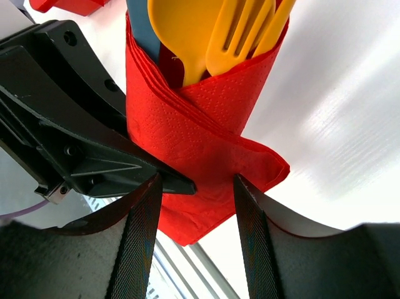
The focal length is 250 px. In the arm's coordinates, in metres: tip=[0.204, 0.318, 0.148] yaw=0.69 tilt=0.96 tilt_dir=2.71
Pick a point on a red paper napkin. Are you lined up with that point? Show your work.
Red paper napkin: pixel (193, 137)
Where the gripper would land if it went straight down: (196, 178)
Error right in the image ≈ 0.017 m
Error up in the image ≈ 0.025 m
Image right, in the arm's axes = (cos(yaw), sin(yaw)) = (cos(0.69), sin(0.69)) = (0.771, 0.637)
Image up, in the arm's axes = (-sin(yaw), cos(yaw)) = (-0.637, 0.771)
Move = error right * image right + error up * image up = 0.017 * (0.771, 0.637) + 0.025 * (-0.637, 0.771) = (-0.003, 0.030) m
Target = tip + move = (0.204, 0.318) + (-0.003, 0.030) = (0.201, 0.348) m
Length of the move = sqrt((-0.003)^2 + 0.030^2) = 0.030 m
Lined up (within 0.02 m)? 0.030 >= 0.02, so no
